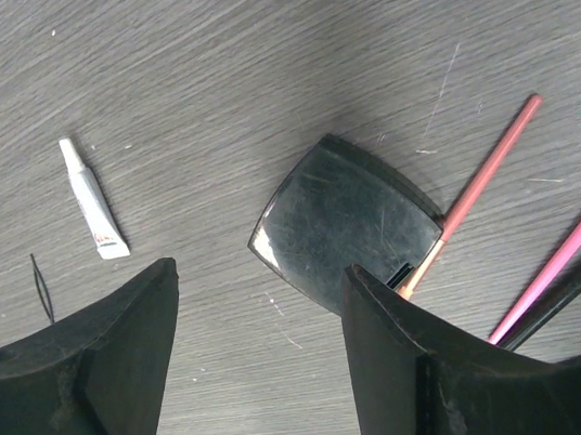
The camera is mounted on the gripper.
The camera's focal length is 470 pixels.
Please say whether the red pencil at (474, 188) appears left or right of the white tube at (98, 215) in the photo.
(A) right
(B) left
(A) right
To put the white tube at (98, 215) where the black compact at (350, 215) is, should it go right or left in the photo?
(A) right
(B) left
(A) right
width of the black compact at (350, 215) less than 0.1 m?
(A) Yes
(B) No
(A) Yes
